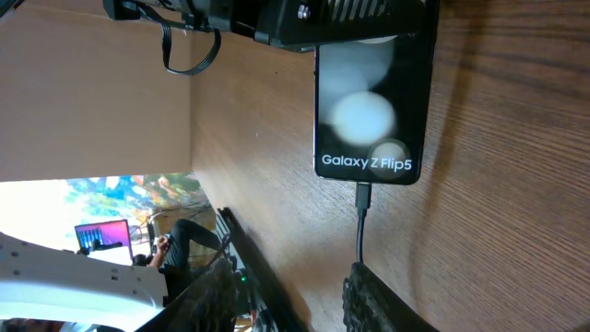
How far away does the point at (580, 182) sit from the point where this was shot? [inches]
5.3 in
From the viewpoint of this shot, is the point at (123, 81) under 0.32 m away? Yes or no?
no
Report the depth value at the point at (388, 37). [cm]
17.3 cm
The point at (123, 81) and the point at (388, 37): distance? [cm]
75.0 cm
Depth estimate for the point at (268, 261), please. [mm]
450 mm
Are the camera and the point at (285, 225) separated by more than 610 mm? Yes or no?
no
